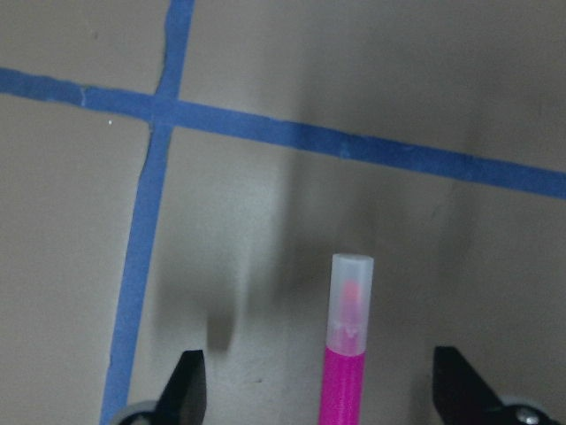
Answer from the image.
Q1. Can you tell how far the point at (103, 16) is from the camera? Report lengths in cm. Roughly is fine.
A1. 16 centimeters

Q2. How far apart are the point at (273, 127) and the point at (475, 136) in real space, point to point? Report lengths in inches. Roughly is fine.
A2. 3 inches

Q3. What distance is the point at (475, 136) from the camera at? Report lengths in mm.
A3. 160 millimeters

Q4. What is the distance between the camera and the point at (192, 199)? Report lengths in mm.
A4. 163 millimeters

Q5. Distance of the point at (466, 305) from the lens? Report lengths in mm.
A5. 165 millimeters

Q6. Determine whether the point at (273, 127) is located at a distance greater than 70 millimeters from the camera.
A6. Yes

